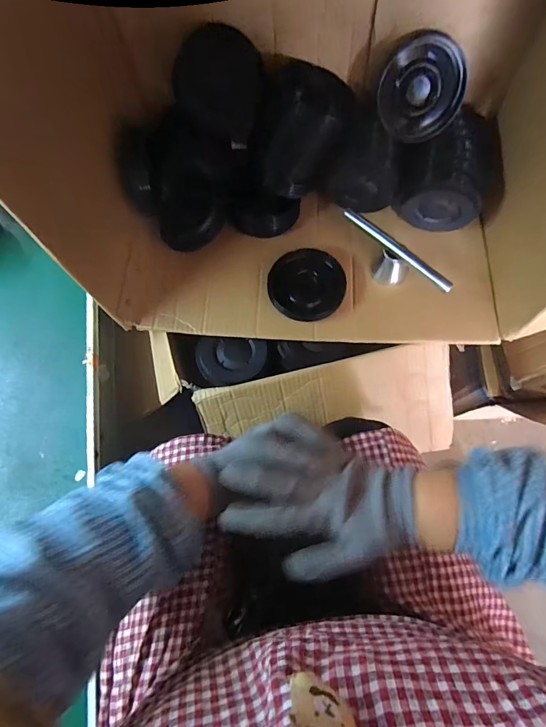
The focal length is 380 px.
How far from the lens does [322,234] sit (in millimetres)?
671

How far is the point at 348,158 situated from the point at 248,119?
164 millimetres

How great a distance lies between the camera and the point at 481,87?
22.12 inches

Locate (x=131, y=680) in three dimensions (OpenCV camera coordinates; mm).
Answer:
(-132, 296, 356)

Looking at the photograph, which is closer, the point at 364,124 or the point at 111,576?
the point at 111,576

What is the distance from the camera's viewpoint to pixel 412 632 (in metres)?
0.273

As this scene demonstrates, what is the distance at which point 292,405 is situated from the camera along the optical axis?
61.2cm

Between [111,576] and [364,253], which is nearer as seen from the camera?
[111,576]

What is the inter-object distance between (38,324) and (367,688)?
59.9cm

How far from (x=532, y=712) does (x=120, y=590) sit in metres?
0.254

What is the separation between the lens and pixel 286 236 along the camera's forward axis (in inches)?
26.44

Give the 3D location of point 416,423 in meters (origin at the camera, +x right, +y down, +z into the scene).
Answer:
(0.247, 0.103, 0.650)

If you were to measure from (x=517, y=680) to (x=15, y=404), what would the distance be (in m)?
0.623

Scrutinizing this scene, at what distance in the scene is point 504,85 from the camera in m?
0.573

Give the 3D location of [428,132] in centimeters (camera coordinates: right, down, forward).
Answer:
(23.4, -34.5, 57.6)

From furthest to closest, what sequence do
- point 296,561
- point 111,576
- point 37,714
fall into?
point 296,561 > point 111,576 > point 37,714

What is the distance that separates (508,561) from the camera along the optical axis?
0.273 m

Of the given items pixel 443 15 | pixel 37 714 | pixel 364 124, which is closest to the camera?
pixel 37 714

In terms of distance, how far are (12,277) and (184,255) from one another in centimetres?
26.1

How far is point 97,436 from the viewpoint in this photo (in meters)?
0.548

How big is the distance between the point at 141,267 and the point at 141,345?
130 mm

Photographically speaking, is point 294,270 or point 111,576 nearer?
point 111,576

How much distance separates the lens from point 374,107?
0.578 meters
